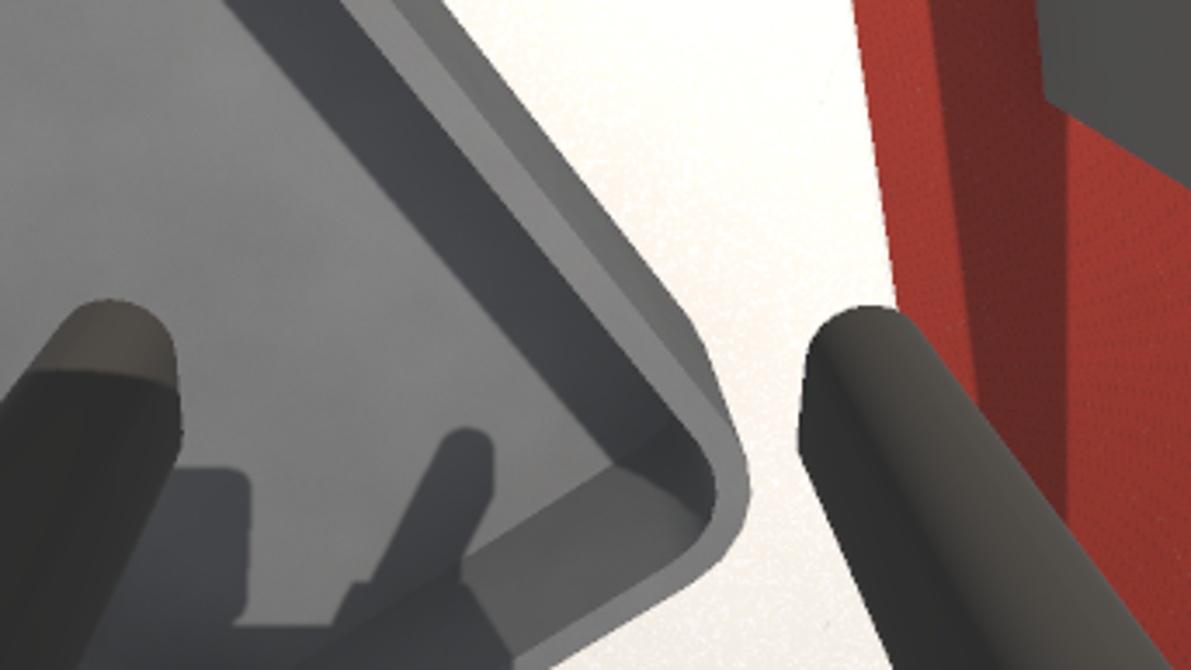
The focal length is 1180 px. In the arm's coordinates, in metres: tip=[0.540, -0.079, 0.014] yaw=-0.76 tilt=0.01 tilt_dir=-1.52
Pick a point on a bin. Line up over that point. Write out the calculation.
Bin: pixel (206, 168)
Where the gripper would land: (487, 123)
Offset right in the picture ≈ -0.067 m
Offset up in the picture ≈ -0.027 m
Picture right, in the arm's axes = (cos(yaw), sin(yaw)) = (cos(-0.76), sin(-0.76)) = (0.725, -0.689)
Picture up, in the arm's axes = (-sin(yaw), cos(yaw)) = (0.689, 0.725)
Move = offset right × picture right + offset up × picture up = -0.067 × (0.725, -0.689) + (-0.027) × (0.689, 0.725) = (-0.067, 0.027) m
Goal = tip + move = (0.540, -0.079) + (-0.067, 0.027) = (0.473, -0.052) m
Distance to move = √((-0.067)² + 0.027²) = 0.072 m
Lined up before moving (within 0.02 m)? 0.072 ≥ 0.02, so no
